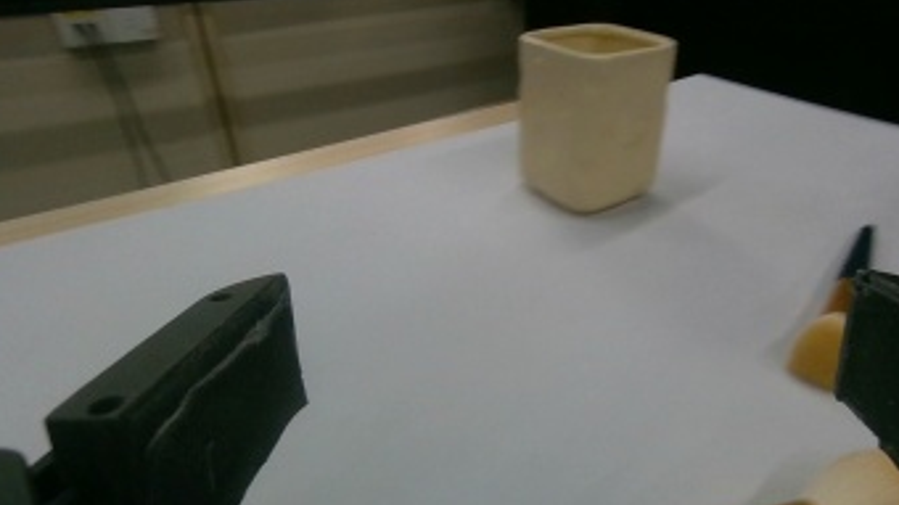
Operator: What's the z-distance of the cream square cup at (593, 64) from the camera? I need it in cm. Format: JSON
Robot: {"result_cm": 33.8}
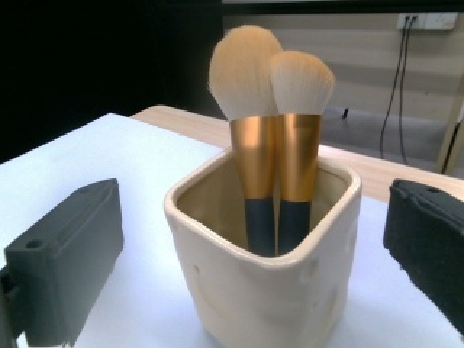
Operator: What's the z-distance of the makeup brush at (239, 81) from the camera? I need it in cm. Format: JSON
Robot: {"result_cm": 16.8}
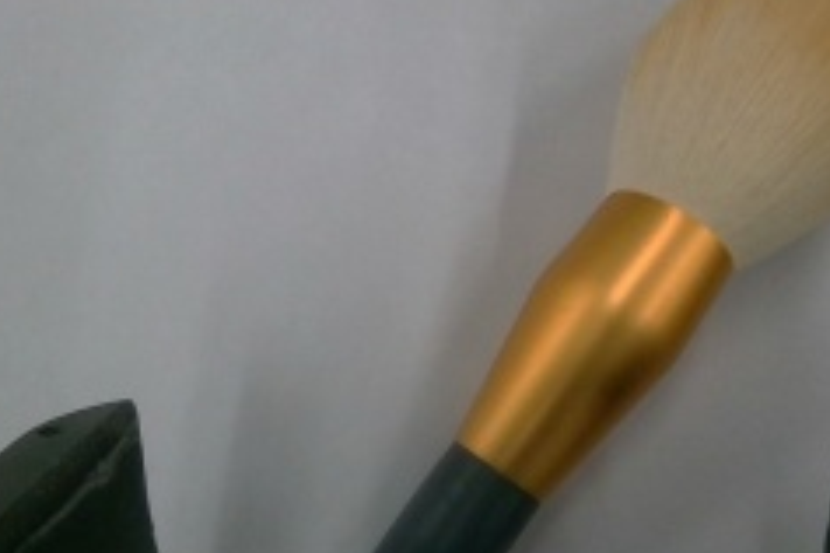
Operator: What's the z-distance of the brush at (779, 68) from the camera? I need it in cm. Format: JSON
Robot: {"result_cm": 10.6}
